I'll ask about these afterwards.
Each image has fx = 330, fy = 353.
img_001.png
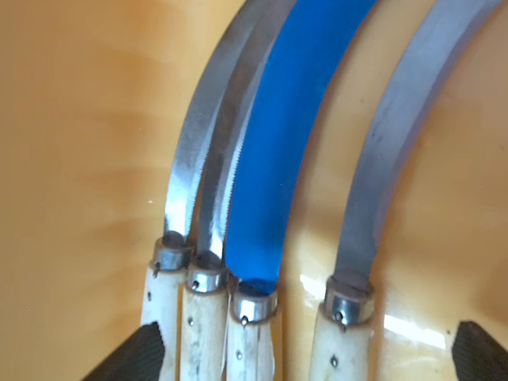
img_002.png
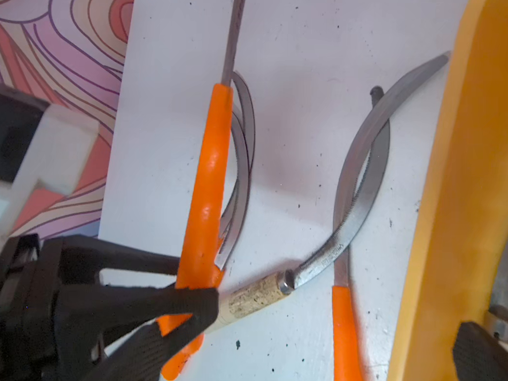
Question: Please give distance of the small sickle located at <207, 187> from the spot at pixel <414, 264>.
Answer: approx. 12.1 cm

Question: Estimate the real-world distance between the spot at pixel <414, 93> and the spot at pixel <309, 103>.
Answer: approx. 10.0 cm

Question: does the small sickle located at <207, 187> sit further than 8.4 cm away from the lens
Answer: yes

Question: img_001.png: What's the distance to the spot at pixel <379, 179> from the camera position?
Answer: approx. 10.5 cm

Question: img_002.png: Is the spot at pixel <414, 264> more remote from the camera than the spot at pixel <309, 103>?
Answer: no

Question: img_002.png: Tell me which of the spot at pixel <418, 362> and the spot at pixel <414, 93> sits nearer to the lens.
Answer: the spot at pixel <418, 362>

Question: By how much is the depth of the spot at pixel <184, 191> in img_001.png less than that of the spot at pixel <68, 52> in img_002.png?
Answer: 45.4 cm

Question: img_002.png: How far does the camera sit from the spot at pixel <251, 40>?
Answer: approx. 35.6 cm

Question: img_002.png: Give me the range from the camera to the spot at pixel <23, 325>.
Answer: approx. 15.4 cm

